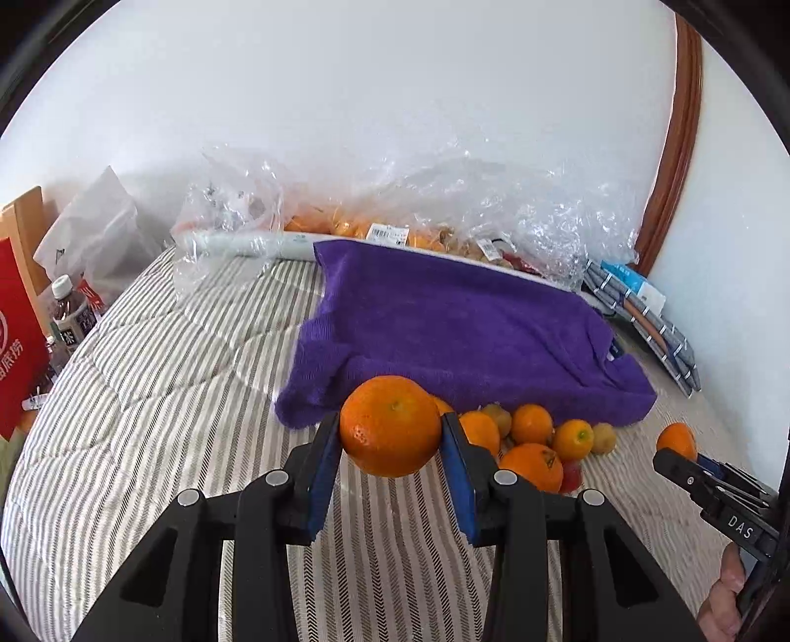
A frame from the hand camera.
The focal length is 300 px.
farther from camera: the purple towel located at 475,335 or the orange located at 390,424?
purple towel
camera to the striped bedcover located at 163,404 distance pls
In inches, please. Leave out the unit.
6.5
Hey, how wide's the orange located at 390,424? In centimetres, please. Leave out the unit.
3.7
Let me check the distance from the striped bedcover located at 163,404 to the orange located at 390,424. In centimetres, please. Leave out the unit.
17.1
